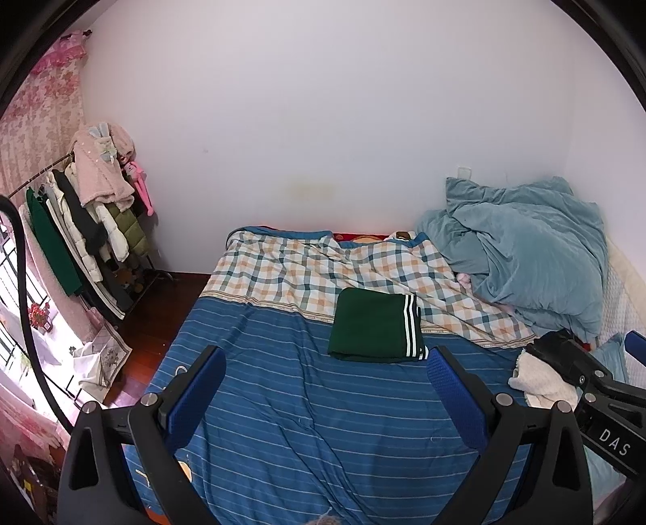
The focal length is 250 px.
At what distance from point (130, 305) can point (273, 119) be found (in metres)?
1.28

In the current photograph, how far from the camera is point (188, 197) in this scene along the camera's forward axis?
50.28 inches

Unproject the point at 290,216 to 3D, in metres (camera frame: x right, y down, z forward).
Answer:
(-0.174, -0.283, 1.275)

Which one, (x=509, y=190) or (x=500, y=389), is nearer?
(x=500, y=389)

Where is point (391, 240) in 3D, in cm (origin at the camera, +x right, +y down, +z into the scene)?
(31.3, -13.8, 110.1)

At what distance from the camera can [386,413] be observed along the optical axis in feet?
1.94

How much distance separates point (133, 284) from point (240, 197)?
120.0cm

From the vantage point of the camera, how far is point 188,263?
5.250 feet

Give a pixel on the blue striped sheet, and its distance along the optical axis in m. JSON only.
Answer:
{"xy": [307, 420], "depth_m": 0.589}

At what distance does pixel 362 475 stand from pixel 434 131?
1255 mm

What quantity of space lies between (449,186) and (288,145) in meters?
0.77

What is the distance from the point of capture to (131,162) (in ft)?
3.64

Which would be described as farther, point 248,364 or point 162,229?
point 162,229

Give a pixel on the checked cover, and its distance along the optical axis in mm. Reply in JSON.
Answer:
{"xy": [323, 271], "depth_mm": 1039}

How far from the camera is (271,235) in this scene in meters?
1.26

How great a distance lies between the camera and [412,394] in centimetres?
62.4

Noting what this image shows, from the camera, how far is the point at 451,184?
99.0 centimetres

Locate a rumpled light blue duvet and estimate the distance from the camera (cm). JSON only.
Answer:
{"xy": [521, 250], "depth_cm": 61.9}

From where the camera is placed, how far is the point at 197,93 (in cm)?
89.2

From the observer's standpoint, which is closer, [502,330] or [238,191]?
[502,330]
